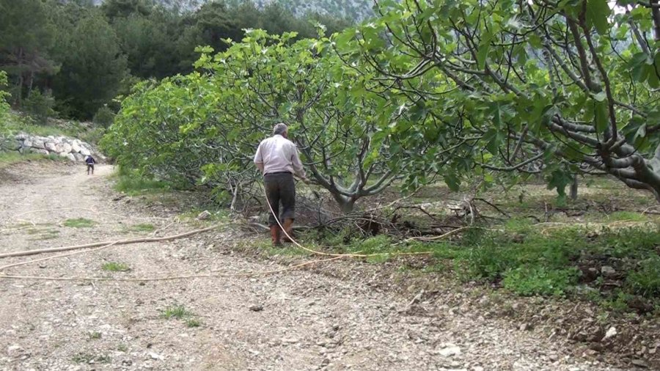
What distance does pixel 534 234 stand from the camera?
5.81 m

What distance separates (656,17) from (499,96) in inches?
42.9

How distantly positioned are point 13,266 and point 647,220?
8.28 m

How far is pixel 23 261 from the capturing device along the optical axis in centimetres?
572

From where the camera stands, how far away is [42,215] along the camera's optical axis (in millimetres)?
9773

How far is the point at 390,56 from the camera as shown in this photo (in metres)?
3.89

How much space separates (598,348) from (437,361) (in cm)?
97

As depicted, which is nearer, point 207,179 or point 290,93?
point 290,93

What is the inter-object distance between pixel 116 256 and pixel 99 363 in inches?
131

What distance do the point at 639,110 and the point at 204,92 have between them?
6501 millimetres

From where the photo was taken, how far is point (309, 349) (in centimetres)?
337

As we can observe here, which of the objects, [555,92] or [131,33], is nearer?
[555,92]

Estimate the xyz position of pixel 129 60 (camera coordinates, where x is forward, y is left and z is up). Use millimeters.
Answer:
(45125, 17577, 10957)

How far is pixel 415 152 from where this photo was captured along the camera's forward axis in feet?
14.4

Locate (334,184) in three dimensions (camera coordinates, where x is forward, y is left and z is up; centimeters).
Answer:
(825, -8, 2)

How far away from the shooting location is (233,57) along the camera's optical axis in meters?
6.97

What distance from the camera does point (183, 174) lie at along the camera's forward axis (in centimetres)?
1281

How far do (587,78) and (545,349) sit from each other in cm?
176

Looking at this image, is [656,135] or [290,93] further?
[290,93]

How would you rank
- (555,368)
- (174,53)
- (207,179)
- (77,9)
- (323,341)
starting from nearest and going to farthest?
(555,368), (323,341), (207,179), (174,53), (77,9)

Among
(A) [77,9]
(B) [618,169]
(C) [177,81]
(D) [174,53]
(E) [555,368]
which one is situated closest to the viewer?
(E) [555,368]

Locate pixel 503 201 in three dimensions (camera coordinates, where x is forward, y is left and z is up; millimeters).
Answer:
(11164, -3760, -342)

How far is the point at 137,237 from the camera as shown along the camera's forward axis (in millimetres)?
7449
